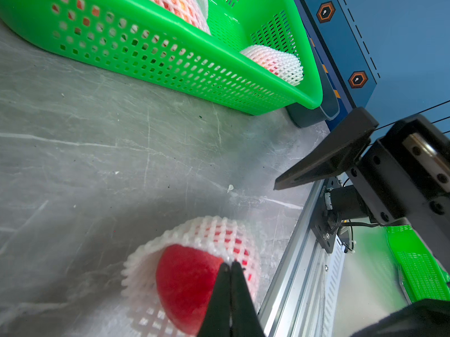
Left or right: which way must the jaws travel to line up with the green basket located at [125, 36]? Left
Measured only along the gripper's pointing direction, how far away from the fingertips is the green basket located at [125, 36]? 10.1 centimetres
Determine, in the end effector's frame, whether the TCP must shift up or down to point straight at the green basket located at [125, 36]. Up
